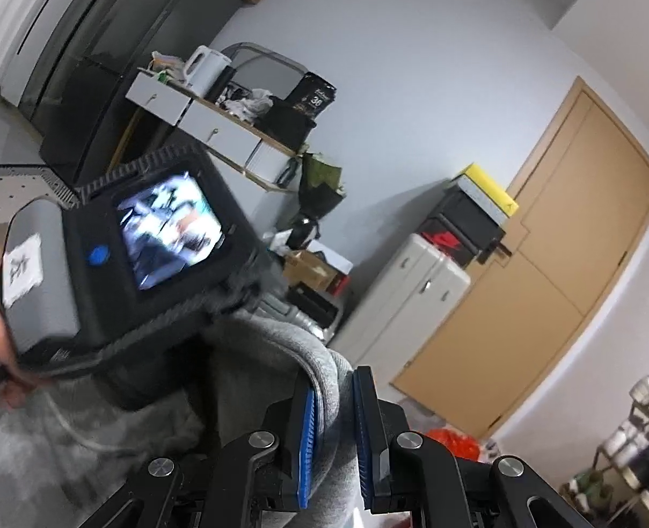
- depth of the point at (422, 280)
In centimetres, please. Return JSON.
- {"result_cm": 119}
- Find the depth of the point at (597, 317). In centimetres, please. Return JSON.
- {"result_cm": 153}
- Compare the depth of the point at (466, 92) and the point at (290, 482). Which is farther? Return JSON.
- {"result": "point at (466, 92)"}
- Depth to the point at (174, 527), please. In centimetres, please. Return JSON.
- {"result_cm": 5}
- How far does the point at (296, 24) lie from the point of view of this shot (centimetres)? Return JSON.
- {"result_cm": 160}
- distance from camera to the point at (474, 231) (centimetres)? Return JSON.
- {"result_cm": 126}
